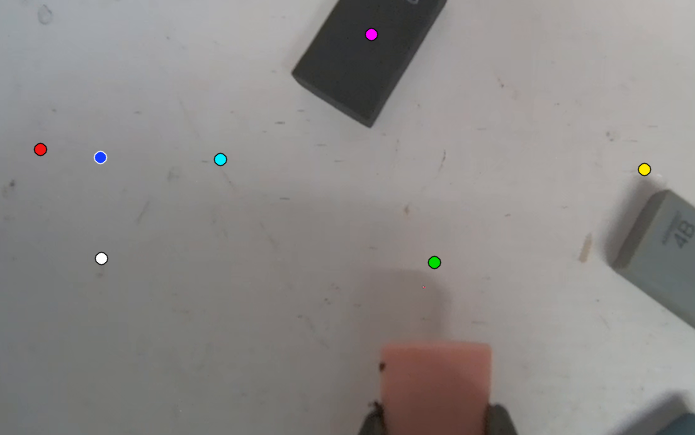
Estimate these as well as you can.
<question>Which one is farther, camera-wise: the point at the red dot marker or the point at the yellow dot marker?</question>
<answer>point at the red dot marker</answer>
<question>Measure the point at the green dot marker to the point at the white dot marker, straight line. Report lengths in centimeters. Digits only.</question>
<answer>9.0</answer>
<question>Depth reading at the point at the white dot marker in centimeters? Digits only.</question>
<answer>13.1</answer>
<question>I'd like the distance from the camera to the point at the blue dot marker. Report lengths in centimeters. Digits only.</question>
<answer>13.4</answer>
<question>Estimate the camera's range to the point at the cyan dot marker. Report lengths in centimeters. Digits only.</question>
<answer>12.9</answer>
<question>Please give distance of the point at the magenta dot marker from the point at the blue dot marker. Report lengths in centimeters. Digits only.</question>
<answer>8.3</answer>
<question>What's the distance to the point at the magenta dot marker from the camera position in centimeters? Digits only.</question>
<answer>11.6</answer>
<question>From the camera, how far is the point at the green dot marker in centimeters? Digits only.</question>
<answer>11.7</answer>
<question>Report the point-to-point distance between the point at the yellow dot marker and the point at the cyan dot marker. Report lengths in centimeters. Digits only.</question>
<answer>12.2</answer>
